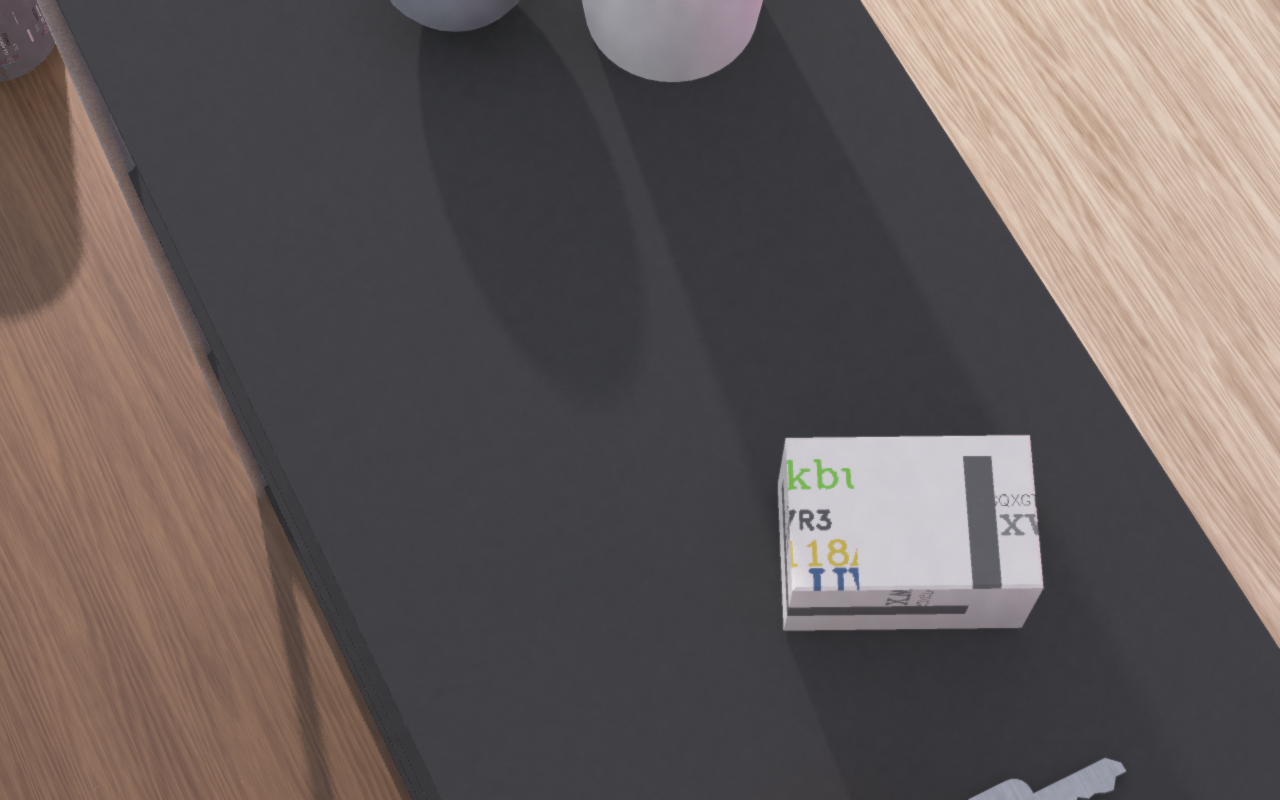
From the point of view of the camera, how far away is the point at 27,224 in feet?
3.830

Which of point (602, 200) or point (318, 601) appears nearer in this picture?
point (602, 200)

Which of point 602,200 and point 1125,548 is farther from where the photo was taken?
point 602,200

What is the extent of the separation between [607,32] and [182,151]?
12.4cm

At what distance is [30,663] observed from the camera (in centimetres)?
107.4

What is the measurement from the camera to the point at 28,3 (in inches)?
45.63

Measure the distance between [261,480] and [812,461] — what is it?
1.924 feet

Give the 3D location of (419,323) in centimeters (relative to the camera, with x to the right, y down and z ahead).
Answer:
(-6.0, -2.1, 59.9)

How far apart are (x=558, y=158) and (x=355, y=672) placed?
0.495 meters

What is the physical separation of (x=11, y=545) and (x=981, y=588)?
27.08 inches

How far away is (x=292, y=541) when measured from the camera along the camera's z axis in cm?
108.4

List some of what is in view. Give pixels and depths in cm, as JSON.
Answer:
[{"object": "box", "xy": [908, 532], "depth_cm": 54.0}]

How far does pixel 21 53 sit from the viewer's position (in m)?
1.181

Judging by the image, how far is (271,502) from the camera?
109.2 centimetres

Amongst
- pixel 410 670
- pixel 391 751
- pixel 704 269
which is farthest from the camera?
pixel 391 751

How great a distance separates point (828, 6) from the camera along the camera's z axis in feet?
2.095

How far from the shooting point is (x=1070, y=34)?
1981 mm

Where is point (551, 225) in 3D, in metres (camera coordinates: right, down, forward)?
(-0.024, -0.048, 0.610)
